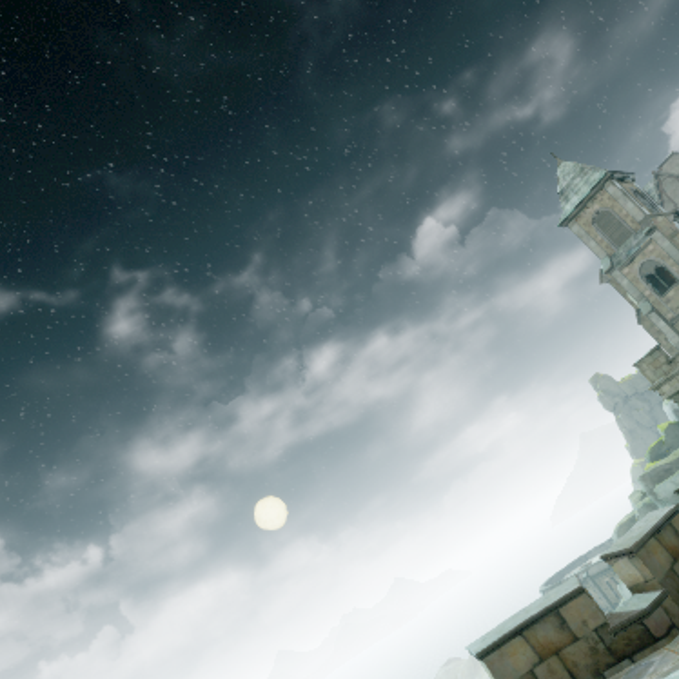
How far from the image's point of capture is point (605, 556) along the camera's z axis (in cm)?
1033

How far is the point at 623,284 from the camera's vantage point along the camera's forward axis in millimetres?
49145

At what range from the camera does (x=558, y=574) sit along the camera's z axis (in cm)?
7299

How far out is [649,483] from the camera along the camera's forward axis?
136 feet

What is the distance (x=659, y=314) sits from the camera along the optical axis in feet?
154

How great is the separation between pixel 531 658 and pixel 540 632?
46 centimetres

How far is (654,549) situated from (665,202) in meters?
77.2

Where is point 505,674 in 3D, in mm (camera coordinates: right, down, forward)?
(2918, 5893, 9604)

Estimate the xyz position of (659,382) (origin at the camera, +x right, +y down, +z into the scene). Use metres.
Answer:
(14.36, 2.07, 26.05)

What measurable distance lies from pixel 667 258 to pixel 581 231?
7.63 meters

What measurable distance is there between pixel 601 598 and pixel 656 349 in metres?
46.4

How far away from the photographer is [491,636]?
10.1 meters

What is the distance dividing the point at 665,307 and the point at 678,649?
4423 cm

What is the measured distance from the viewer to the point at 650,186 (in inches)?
3069

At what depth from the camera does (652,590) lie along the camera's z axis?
986cm

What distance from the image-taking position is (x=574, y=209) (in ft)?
170

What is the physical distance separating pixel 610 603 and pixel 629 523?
15.9m

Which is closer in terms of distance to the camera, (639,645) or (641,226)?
(639,645)

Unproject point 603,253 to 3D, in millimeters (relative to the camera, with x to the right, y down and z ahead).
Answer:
(22559, -6974, 50788)
